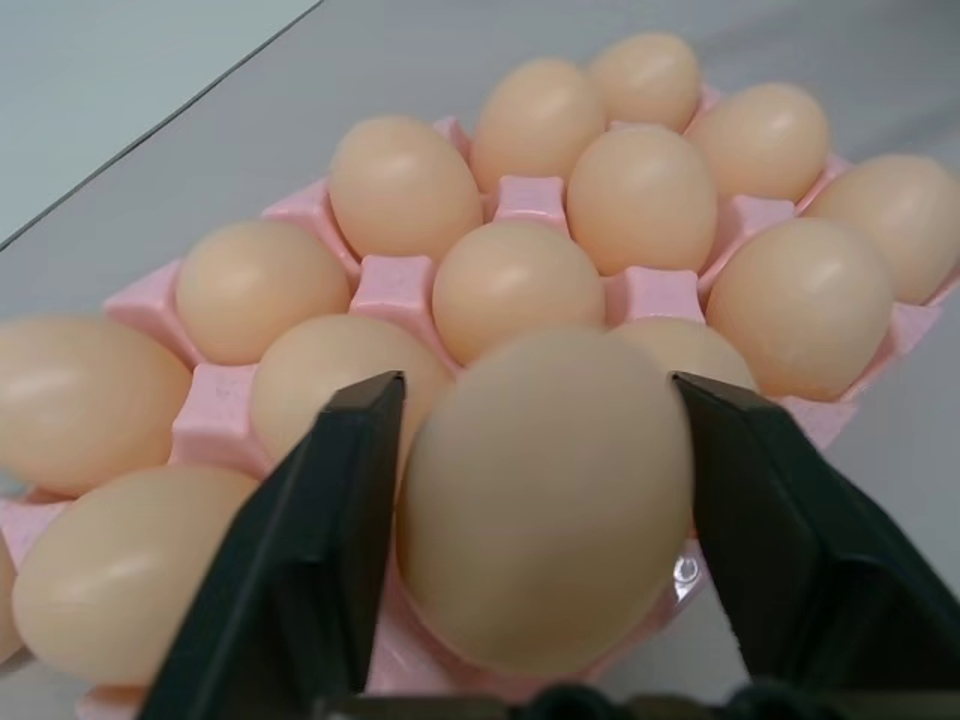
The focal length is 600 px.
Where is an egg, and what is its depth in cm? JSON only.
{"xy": [548, 491], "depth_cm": 7.8}
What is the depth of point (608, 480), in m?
0.079
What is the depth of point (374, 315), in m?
0.133
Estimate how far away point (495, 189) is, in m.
0.164
